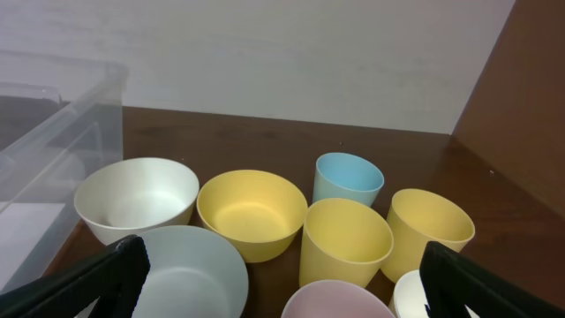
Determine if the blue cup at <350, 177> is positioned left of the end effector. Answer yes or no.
No

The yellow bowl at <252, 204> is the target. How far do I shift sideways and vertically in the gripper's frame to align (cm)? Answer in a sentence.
Shift 3.7cm left and 13.5cm down.

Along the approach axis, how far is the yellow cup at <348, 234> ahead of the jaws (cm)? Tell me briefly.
About 15.2cm, forward only.

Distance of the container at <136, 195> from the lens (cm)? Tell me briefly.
34.3cm from the camera.

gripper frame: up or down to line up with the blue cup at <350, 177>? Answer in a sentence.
You'd move down.

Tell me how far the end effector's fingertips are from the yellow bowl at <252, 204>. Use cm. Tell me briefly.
Close to 27.5cm.

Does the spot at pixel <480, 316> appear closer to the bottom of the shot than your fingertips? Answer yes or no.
Yes.

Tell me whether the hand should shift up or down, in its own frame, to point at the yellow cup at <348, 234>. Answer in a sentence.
Move down.

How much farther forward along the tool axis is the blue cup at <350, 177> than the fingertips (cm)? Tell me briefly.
24.0cm from the fingertips.

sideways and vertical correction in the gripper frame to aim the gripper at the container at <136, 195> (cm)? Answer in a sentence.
Move 17.4cm left and 11.3cm down.

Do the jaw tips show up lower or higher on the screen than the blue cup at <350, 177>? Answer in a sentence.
The jaw tips are lower in the picture.

